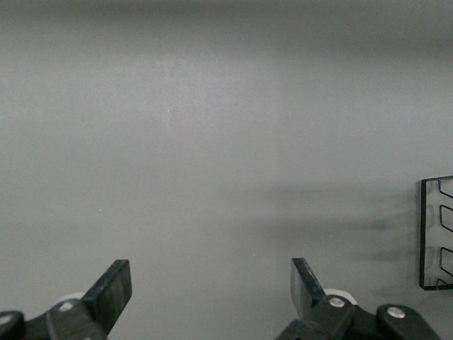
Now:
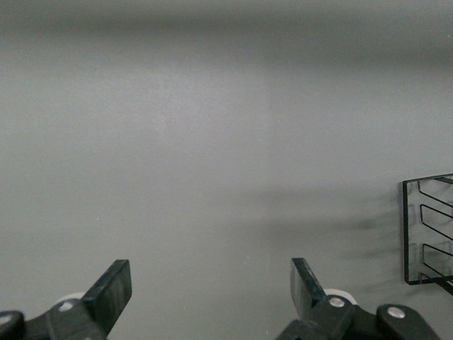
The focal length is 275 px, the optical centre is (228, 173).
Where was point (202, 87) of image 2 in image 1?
[210, 75]
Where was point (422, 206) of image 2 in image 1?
[442, 207]
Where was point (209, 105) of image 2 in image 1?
[217, 94]
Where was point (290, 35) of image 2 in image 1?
[305, 21]
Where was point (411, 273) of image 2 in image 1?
[427, 277]
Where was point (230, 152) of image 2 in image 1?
[238, 144]
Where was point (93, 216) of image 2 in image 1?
[96, 207]
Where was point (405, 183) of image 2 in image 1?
[424, 181]
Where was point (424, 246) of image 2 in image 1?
[442, 249]
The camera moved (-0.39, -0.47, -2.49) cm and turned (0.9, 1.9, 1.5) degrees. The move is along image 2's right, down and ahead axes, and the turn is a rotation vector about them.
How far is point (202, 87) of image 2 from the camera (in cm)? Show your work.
Same point in image 1: (210, 75)
Lens distortion: small
Corrected for the turn = (210, 75) rotated by (-0.9, -1.9, -1.5) degrees = (198, 80)
Shift in y = 80 − 87 = -7 px, too small to triangulate
Estimated depth ≈ 53.7 cm
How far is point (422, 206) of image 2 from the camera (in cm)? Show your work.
Same point in image 1: (442, 207)
Lens distortion: small
Corrected for the turn = (442, 207) rotated by (-0.9, -1.9, -1.5) degrees = (429, 205)
Shift in x = 429 − 422 = 7 px, too small to triangulate
Estimated depth ≈ 56.7 cm
